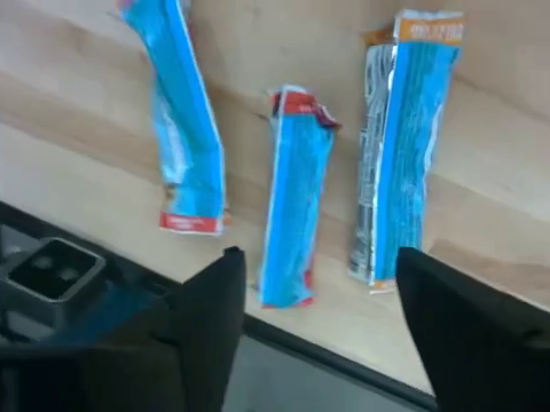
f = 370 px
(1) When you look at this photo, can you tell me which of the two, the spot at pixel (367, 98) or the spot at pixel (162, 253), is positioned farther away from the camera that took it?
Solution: the spot at pixel (162, 253)
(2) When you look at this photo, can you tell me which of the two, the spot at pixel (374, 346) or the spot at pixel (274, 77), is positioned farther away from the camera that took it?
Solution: the spot at pixel (374, 346)
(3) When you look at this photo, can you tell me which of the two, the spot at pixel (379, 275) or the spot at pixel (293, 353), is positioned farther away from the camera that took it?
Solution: the spot at pixel (293, 353)
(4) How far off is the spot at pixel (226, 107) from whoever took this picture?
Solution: 0.194 metres
